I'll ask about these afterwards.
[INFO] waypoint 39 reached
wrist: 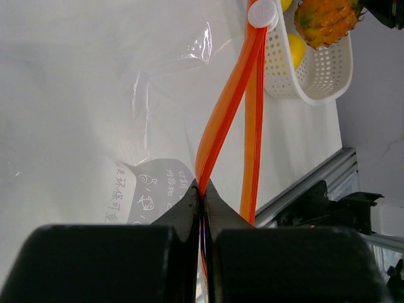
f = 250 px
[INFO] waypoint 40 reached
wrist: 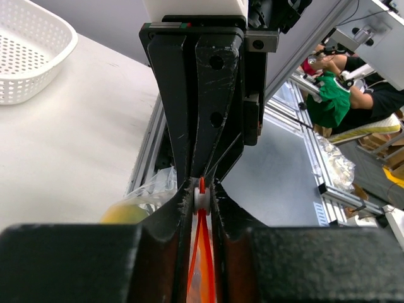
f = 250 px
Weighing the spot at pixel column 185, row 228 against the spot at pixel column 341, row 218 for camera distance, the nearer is the spot at pixel column 185, row 228.
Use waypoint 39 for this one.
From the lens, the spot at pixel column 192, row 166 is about 0.377 m away.
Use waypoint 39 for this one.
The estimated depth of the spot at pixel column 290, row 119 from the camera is 0.532 m.
